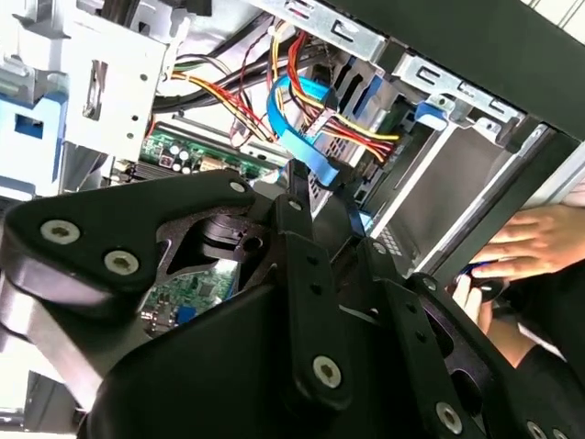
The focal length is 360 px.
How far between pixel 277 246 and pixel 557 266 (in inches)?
18.91

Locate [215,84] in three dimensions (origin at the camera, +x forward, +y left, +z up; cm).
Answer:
(27.2, 5.8, 10.2)

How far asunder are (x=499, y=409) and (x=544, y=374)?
723 mm

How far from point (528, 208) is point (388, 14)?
41.6 centimetres

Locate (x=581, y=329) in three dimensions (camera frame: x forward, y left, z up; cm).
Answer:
(61.5, -49.3, -18.7)

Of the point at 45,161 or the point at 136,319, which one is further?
the point at 45,161

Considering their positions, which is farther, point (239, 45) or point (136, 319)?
point (239, 45)

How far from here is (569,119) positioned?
0.19 m

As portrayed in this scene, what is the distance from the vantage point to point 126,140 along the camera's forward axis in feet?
0.58

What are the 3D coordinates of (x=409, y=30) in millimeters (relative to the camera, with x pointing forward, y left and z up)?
(154, -50, 81)

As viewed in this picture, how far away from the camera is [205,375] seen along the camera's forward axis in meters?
0.06

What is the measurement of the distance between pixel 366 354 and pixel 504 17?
15.9 cm

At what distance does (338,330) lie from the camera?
76 millimetres

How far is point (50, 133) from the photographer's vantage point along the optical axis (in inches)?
6.33

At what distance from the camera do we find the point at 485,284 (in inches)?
18.80

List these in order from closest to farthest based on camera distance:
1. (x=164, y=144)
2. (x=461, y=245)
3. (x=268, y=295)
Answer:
(x=268, y=295)
(x=461, y=245)
(x=164, y=144)

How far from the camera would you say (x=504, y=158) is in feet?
0.71

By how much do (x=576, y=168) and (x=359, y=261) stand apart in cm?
45.9

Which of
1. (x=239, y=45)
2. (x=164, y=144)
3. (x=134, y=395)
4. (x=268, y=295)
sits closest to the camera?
(x=134, y=395)

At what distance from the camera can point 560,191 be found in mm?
458

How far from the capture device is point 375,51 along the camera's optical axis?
16.3cm

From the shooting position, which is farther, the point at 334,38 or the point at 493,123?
the point at 493,123

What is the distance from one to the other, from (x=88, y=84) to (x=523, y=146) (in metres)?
0.23
